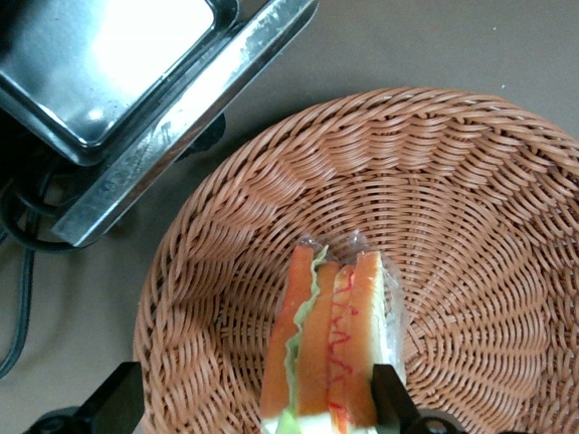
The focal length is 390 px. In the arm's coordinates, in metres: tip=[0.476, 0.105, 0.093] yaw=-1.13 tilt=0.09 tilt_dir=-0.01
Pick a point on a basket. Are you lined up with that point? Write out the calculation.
Basket: pixel (474, 193)
Where the gripper would land: (260, 369)
Error right in the image ≈ 0.134 m
Error up in the image ≈ 0.077 m
Image right, in the arm's axes = (cos(yaw), sin(yaw)) = (cos(-1.13), sin(-1.13)) = (0.427, -0.904)
Image up, in the arm's axes = (-sin(yaw), cos(yaw)) = (0.904, 0.427)
Move = error right × image right + error up × image up = 0.134 × (0.427, -0.904) + 0.077 × (0.904, 0.427) = (0.127, -0.088) m
Goal = tip + move = (0.476, 0.105) + (0.127, -0.088) = (0.603, 0.017) m
Length of the move = √(0.127² + (-0.088)²) = 0.155 m
Lined up (within 0.02 m)? 0.155 ≥ 0.02, so no
